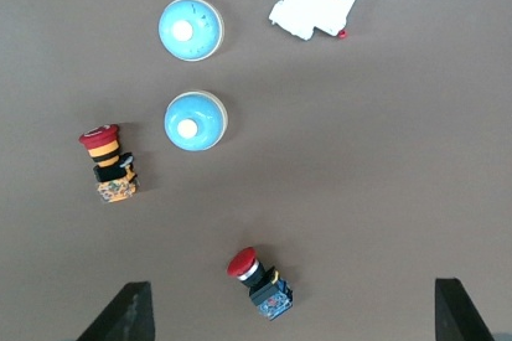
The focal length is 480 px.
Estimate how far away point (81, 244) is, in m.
0.546
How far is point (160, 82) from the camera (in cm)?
50.9
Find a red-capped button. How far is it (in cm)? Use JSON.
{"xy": [243, 261], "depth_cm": 52.6}
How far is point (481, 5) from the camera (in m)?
0.493
